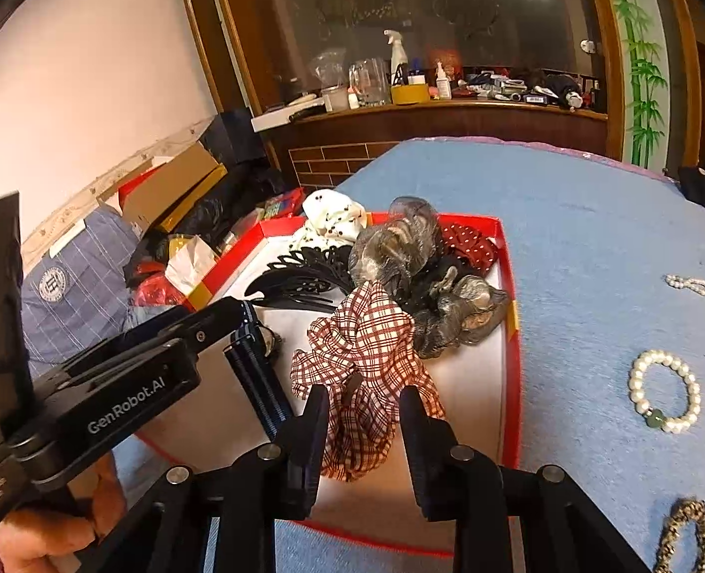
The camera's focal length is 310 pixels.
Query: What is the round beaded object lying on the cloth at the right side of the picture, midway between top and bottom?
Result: A bracelet
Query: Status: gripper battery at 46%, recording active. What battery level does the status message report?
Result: 46%
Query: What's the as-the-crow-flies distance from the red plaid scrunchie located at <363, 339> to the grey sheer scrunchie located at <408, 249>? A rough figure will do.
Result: about 7 cm
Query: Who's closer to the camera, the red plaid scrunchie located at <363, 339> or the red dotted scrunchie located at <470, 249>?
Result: the red plaid scrunchie
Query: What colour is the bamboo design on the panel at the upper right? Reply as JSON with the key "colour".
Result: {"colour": "green"}
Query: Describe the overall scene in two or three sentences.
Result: Black grippers reach toward an open box of hair accessories resting on a blue cloth-covered surface. Some jewellery lies on the cloth to the right, while a cluttered wooden ledge and a pile of bags and boxes fill the background.
